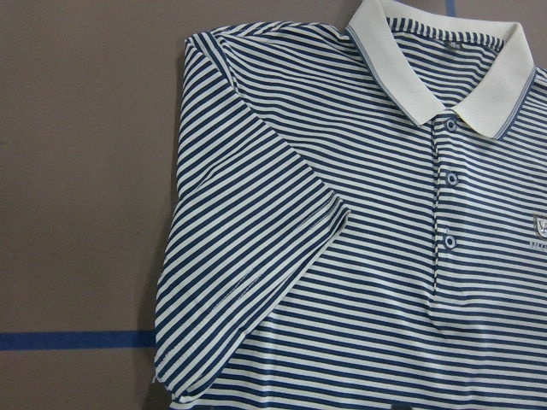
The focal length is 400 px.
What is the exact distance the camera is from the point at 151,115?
10.95 inches

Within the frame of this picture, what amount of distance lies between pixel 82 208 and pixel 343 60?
22.6cm

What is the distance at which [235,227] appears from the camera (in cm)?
26.2

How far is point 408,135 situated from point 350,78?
0.065 metres

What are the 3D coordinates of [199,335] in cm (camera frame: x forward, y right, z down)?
(23.3, -4.4, 7.5)

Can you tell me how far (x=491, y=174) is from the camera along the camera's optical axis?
33.0 centimetres

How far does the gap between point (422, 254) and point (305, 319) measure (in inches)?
4.05

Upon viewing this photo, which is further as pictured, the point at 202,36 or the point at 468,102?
the point at 468,102

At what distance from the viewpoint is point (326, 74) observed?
31.9cm

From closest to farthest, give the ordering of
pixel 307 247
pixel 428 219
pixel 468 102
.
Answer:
pixel 307 247, pixel 428 219, pixel 468 102

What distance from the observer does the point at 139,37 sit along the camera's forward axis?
11.41 inches

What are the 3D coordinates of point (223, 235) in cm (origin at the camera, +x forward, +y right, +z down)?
(25.8, -3.3, 1.8)

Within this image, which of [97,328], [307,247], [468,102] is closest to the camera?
[97,328]

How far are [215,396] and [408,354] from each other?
133mm

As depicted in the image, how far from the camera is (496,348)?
292mm

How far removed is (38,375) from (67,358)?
1.7 centimetres

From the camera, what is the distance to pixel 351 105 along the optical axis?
0.315m

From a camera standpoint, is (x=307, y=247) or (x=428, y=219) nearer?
(x=307, y=247)

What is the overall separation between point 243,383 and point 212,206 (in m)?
0.114

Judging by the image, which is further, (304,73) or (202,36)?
(304,73)

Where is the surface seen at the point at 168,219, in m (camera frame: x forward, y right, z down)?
(0.265, -0.070, 0.008)

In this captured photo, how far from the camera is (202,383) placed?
227 mm

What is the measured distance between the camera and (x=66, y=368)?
0.228m
